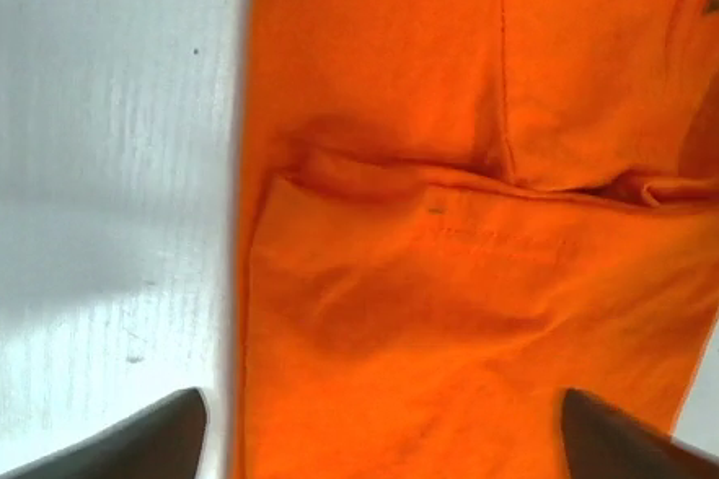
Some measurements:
Quick one: is the orange t-shirt at x=465, y=302 leftward of the tool tip?
1) Yes 2) No

2

Depth reading at the orange t-shirt at x=465, y=302?
1) 21.1 cm 2) 40.4 cm

1

